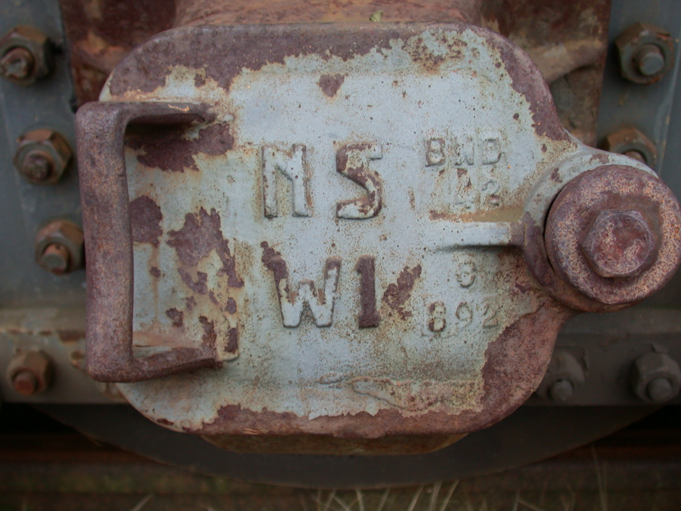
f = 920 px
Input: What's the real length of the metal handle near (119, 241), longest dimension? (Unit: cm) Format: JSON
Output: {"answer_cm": 14.7}
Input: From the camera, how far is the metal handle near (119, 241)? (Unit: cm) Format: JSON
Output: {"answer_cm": 48.4}
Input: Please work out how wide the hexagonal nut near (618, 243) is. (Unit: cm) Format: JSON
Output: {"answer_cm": 3.9}
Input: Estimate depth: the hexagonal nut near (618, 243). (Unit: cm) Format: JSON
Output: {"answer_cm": 48.4}
